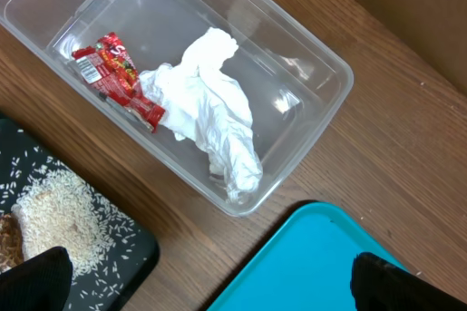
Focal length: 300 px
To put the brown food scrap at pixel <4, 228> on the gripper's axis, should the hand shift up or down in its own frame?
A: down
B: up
A
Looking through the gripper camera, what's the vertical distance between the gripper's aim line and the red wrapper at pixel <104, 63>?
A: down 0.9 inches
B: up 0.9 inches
B
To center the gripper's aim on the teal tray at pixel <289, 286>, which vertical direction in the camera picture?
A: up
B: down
B
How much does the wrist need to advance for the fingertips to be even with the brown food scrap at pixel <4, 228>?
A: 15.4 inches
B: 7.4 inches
B
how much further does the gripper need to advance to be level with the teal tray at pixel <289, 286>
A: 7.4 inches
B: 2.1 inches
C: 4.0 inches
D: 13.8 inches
A
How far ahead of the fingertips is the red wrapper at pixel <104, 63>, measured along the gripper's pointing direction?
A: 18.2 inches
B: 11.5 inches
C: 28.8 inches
B
